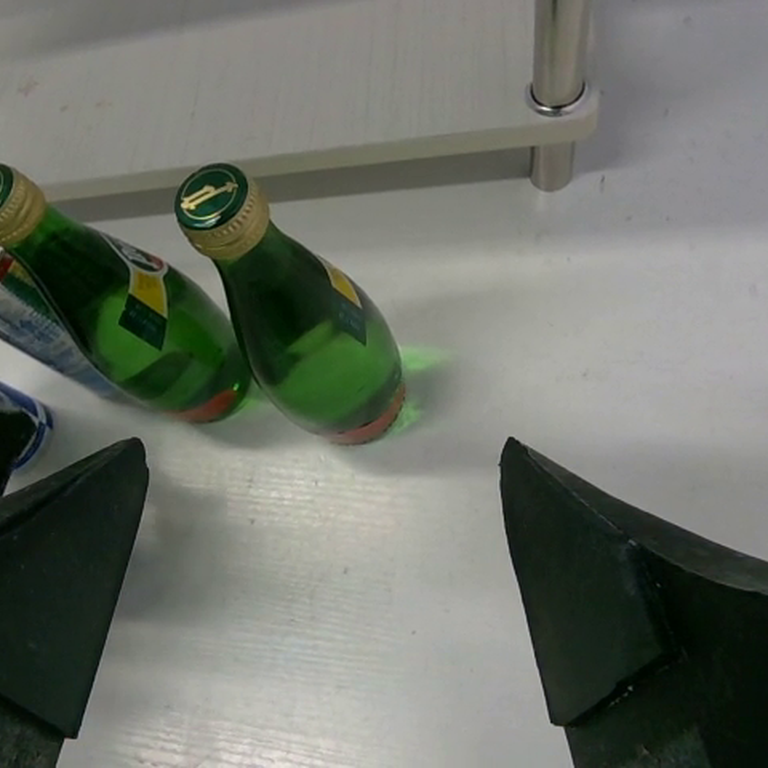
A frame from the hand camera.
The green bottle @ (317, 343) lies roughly 105 mm from the fingertips.
